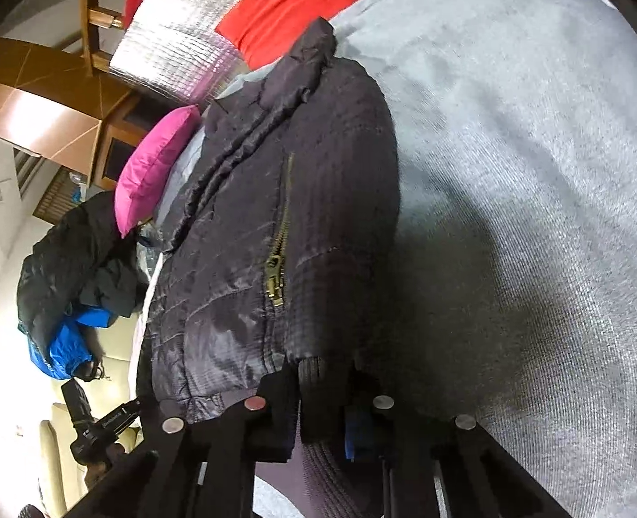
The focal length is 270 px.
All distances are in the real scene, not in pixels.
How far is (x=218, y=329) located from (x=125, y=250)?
2.623 ft

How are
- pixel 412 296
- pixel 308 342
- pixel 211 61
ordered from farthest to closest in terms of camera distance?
pixel 211 61 → pixel 412 296 → pixel 308 342

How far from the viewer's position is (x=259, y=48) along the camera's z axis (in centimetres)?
60.2

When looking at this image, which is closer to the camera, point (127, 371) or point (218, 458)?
point (218, 458)

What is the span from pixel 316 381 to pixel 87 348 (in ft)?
2.994

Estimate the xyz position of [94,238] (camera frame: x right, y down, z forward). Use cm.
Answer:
(-71.0, -7.9, 63.9)

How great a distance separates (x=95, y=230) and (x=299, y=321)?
908 millimetres

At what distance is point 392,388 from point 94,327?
931mm

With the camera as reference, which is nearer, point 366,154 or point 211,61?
point 366,154

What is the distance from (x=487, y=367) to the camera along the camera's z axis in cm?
8.6

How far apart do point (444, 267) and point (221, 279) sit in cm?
16.2

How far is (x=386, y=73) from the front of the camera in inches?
7.84

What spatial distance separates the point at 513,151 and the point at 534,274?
0.208ft

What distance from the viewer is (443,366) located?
0.326ft

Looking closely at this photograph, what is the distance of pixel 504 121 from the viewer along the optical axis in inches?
4.27

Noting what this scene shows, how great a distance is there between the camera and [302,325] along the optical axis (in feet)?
0.334

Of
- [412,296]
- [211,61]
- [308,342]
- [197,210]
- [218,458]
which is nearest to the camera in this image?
[218,458]

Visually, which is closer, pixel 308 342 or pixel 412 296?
pixel 308 342

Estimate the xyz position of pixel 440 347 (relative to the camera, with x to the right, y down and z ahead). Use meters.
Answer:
(0.053, 0.037, 0.103)

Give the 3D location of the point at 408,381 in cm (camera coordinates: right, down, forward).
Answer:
(4.1, 5.4, 10.7)

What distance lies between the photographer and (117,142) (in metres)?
0.784

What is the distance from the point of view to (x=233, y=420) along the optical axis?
0.068m

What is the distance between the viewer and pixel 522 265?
8.8 centimetres
